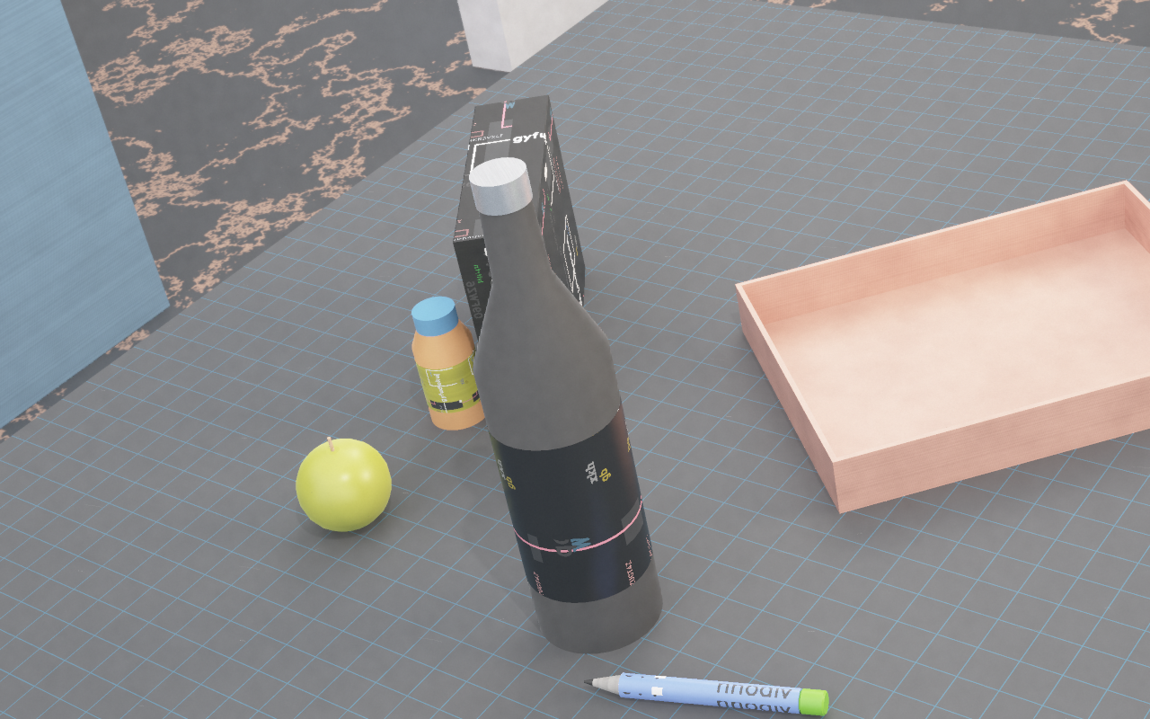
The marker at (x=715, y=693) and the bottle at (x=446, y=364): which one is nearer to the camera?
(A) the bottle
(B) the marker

(B)

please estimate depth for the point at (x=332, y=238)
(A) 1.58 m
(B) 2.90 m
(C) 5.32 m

(A)

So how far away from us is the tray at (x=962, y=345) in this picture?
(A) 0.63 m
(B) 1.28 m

(B)

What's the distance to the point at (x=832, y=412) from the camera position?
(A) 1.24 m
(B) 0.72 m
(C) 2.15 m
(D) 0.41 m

(A)

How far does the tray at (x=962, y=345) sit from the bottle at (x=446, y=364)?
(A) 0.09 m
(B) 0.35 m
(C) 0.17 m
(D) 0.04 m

(B)

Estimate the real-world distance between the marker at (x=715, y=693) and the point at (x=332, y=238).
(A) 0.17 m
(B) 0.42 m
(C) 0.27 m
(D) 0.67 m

(D)

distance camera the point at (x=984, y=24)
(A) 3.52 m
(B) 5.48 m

(A)

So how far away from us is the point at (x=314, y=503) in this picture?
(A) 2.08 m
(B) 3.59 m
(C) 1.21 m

(C)

